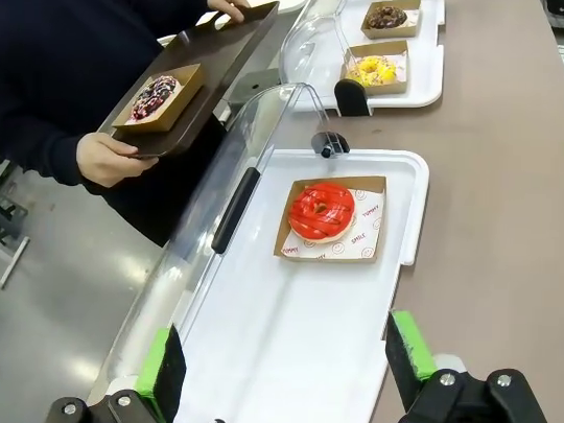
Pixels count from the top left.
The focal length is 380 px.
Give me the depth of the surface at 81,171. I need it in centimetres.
51

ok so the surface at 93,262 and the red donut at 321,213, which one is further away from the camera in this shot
surface at 93,262

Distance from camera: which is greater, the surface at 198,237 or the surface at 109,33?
surface at 109,33

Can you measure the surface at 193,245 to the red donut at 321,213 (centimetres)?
21

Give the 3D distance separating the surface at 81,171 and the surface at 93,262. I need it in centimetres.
185

